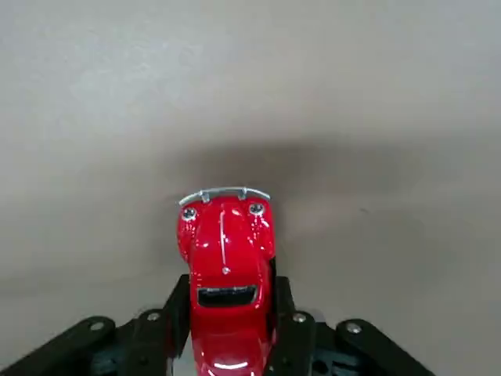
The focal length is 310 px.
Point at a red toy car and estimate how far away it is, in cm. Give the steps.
Location: (225, 225)
Edges: (190, 284), (271, 279)
Span in the image = √((271 - 190)² + (284 - 279)²) = 81 px
Physical span ≈ 3.5 cm
Depth = focal length · physical span / span in the image = 310 · 3.5 / 81 = 13.4 cm
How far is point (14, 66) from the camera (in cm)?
15.8
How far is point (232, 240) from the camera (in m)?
0.131
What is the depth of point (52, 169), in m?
0.171
